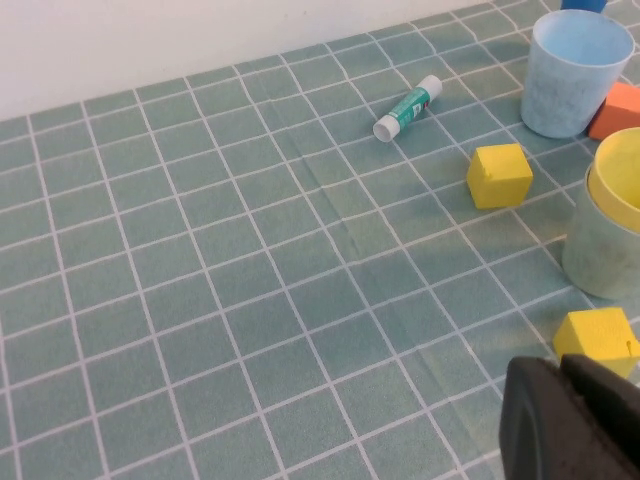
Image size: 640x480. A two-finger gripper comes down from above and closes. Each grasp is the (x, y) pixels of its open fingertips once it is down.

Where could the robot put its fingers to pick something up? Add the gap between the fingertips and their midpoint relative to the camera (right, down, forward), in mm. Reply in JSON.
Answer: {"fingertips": [[459, 171], [533, 198]], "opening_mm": 61, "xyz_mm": [138, -49, 484]}

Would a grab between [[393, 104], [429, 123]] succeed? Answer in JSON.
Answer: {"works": true}

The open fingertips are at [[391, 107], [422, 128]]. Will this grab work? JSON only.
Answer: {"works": true}

